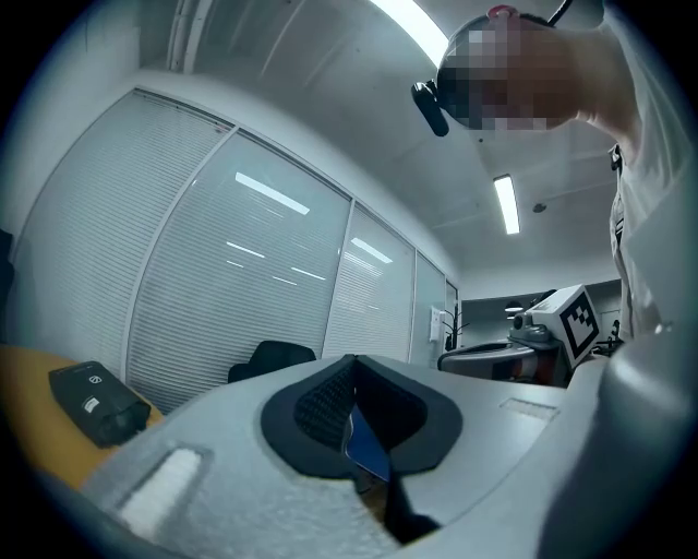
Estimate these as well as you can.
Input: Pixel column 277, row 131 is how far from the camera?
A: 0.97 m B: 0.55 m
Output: A: 0.97 m
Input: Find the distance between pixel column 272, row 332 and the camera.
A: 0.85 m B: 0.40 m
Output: A: 0.85 m
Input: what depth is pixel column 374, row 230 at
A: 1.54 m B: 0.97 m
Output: A: 1.54 m
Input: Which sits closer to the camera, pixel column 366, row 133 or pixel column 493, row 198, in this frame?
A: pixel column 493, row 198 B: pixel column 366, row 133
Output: B: pixel column 366, row 133
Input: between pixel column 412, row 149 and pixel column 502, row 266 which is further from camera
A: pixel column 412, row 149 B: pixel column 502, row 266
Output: B: pixel column 502, row 266
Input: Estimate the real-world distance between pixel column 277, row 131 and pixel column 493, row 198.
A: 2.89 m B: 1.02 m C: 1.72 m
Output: A: 2.89 m
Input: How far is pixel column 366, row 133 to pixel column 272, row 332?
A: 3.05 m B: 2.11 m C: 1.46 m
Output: B: 2.11 m
